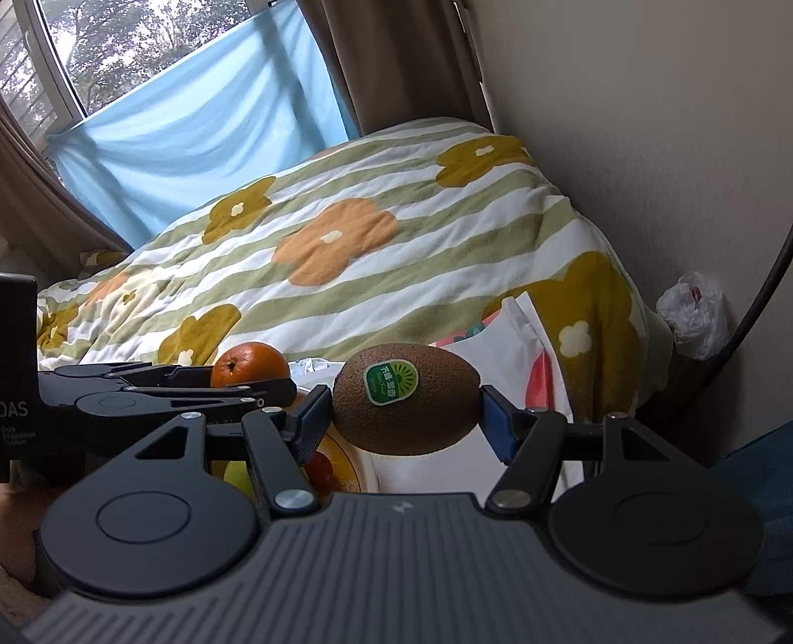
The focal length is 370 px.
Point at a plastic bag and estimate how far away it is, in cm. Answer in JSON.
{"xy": [692, 307], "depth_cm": 49.9}
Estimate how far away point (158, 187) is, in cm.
128.8
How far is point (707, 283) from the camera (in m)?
0.486
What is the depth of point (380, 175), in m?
0.904
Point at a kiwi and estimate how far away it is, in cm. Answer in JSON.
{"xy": [406, 419], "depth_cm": 12.0}
